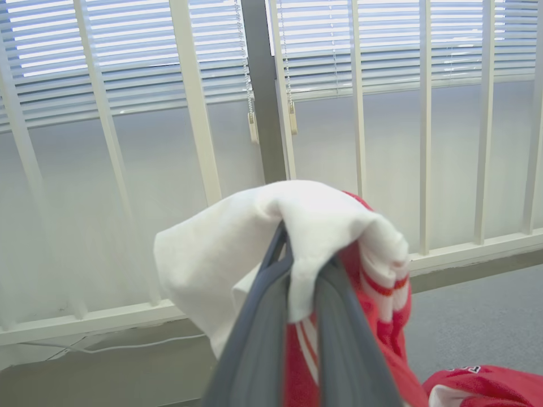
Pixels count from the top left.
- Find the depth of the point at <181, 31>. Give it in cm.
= 59.7
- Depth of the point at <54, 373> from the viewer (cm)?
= 75.7
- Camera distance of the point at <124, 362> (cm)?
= 77.3
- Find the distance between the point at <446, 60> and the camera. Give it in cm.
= 73.2
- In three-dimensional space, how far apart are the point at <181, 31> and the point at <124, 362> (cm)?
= 84.8
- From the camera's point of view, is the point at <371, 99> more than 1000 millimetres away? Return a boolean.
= false
